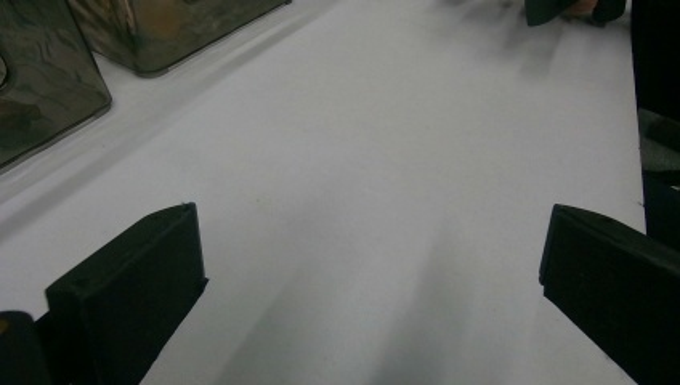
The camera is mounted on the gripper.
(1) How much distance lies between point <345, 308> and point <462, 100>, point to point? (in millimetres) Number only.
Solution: 157
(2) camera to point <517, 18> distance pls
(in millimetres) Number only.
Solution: 312
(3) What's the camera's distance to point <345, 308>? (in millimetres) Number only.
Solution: 126
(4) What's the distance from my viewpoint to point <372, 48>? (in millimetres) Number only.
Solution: 248
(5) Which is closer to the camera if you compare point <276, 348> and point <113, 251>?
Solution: point <113, 251>
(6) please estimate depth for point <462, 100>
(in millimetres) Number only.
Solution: 220
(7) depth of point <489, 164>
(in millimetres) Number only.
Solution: 186
